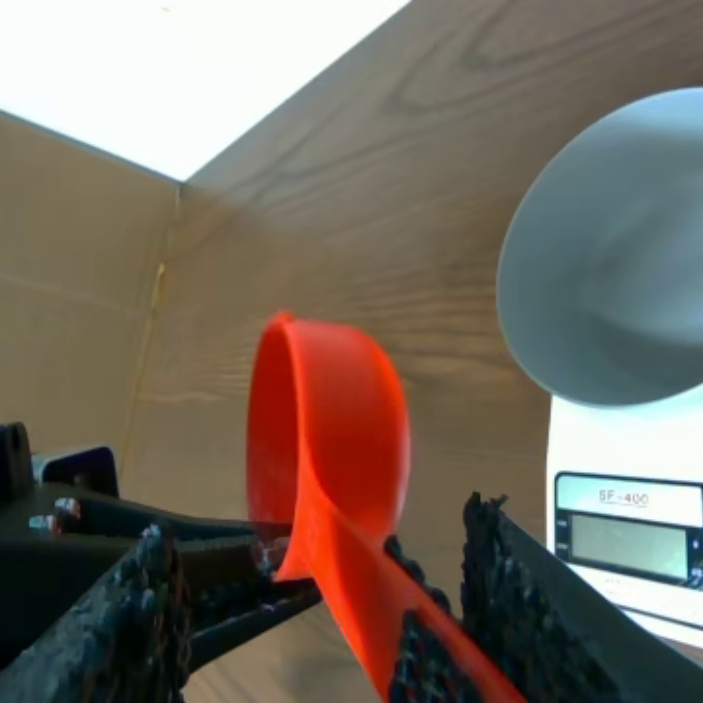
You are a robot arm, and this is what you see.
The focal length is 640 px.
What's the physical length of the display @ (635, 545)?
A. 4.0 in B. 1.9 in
B.
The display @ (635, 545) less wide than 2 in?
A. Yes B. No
A.
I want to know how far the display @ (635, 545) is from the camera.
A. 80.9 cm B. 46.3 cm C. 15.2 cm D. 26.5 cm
D.
